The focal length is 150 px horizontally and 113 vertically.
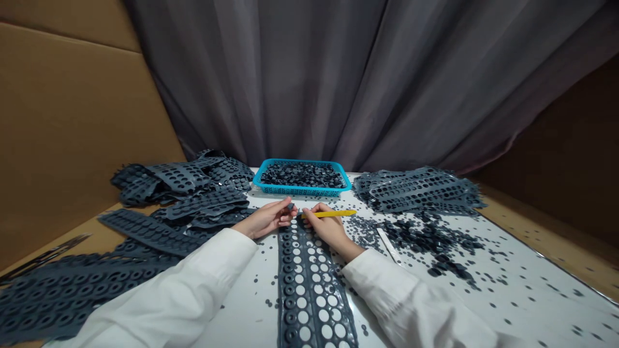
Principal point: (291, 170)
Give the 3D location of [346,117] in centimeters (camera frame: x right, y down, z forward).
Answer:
(15.9, -20.3, 43.5)

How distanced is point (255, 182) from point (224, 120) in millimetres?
290

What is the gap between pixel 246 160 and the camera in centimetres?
60.1

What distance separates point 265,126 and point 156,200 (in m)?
0.416

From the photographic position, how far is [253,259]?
28.1 cm

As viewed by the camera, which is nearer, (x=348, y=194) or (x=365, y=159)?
(x=348, y=194)

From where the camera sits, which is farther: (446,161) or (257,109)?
(446,161)

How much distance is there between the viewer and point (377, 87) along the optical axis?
14.65 inches

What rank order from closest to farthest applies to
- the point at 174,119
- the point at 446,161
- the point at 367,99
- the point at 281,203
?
the point at 281,203 < the point at 367,99 < the point at 174,119 < the point at 446,161

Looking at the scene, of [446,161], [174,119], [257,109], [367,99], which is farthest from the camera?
[446,161]

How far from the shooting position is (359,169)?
60.5cm

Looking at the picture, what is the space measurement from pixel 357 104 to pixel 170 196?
1.909 feet

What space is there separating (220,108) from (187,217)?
0.415 meters

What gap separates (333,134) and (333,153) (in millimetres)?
93

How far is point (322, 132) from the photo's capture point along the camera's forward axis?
1.597ft

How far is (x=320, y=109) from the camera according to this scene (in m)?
0.428

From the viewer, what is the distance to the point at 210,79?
404mm

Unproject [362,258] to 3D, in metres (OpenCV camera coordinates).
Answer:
(0.114, 0.186, 0.240)

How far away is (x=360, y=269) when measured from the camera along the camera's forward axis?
229 millimetres

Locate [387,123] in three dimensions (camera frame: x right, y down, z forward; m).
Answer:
(0.296, -0.195, 0.463)

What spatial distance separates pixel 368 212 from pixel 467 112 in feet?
1.544

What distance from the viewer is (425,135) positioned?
1.605 feet

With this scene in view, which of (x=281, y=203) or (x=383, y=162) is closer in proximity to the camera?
(x=281, y=203)
